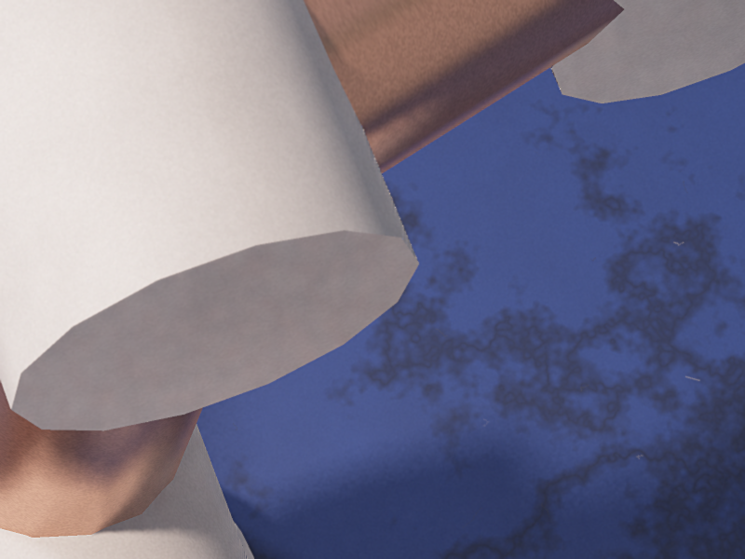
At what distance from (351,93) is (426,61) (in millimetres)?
19

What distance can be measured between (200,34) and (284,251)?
0.038 m

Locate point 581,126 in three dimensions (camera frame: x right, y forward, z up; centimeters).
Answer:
(6.7, 82.9, 4.9)

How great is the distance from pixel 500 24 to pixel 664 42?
2.69 inches

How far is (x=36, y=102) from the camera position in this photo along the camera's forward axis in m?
0.414

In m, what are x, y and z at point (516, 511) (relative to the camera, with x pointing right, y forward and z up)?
(0.044, 0.785, -0.070)

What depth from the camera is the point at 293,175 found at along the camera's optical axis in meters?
0.412

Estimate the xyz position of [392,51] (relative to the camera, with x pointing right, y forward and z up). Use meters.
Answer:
(0.003, 0.450, 0.040)

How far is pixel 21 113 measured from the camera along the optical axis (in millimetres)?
415

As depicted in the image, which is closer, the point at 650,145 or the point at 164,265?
the point at 164,265

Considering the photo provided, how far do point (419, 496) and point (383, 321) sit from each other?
0.057 metres

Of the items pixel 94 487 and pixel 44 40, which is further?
pixel 94 487

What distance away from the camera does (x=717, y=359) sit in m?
0.803

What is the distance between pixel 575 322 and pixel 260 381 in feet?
1.148

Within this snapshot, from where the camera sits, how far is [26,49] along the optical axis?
0.417m

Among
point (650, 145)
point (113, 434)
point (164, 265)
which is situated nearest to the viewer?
point (164, 265)

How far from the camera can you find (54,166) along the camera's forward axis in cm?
41.1

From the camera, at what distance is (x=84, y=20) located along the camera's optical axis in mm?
415

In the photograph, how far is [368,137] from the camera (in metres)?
0.451

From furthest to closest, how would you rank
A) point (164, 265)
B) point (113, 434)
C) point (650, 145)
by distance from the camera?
point (650, 145) > point (113, 434) > point (164, 265)

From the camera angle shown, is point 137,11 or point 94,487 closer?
point 137,11

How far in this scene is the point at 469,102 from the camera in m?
0.474

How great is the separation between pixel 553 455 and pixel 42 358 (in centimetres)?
39.5
